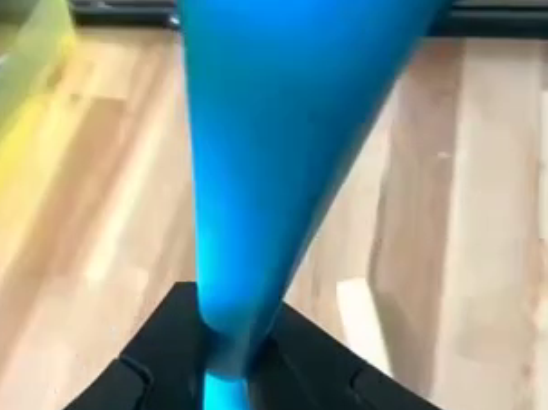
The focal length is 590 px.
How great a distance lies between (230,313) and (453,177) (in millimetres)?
367

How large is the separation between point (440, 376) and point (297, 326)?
289 millimetres

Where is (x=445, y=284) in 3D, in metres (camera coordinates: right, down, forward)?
(0.103, 0.050, 0.385)

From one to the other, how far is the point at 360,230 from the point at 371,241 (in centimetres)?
1.1

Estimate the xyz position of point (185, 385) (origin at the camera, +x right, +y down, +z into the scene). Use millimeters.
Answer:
(-11, 22, 69)

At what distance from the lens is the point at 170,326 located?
0.086 metres

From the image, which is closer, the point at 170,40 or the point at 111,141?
the point at 111,141

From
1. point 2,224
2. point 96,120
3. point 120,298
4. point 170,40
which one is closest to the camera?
point 120,298

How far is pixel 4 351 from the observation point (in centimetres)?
38.1

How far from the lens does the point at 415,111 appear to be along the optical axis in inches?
18.23

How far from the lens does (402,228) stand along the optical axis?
408 mm

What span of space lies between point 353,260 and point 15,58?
1.059ft

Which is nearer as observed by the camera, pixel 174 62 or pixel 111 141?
pixel 111 141

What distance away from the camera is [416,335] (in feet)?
1.205

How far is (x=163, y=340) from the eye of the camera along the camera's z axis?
0.081 meters

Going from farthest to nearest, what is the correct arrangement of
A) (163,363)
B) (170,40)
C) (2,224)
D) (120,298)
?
(170,40), (2,224), (120,298), (163,363)

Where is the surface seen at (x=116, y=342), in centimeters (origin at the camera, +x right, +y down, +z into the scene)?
(-10.5, 9.2, 37.9)

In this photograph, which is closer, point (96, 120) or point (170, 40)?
point (96, 120)

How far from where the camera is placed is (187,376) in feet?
0.233

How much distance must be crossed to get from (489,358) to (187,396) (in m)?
0.325

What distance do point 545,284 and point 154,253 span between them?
247 millimetres

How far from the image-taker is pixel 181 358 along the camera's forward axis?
0.076 metres

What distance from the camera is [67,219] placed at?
1.436 feet
